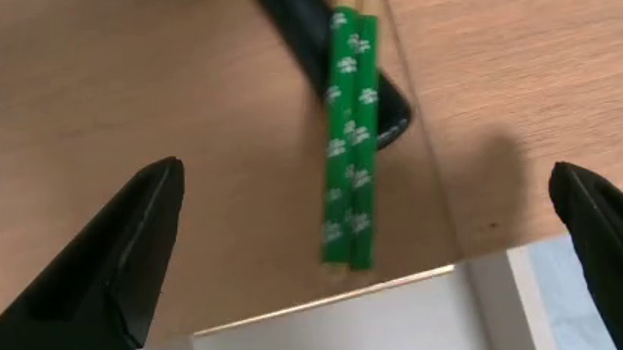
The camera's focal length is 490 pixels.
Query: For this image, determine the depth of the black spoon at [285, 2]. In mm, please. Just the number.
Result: 162
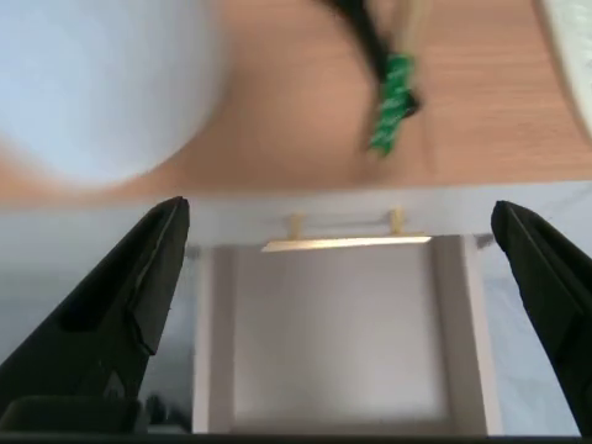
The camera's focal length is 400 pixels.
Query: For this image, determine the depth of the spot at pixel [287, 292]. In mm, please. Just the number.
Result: 641
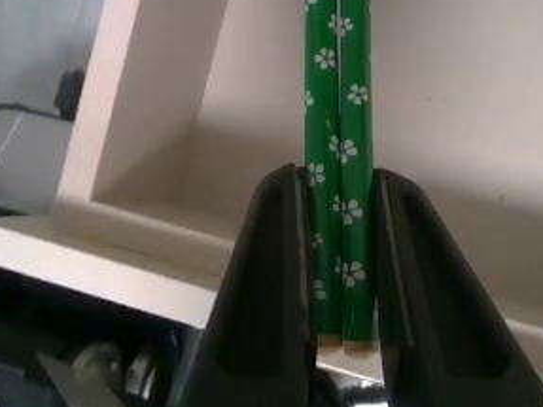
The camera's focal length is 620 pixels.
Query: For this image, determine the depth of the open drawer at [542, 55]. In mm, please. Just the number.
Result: 418
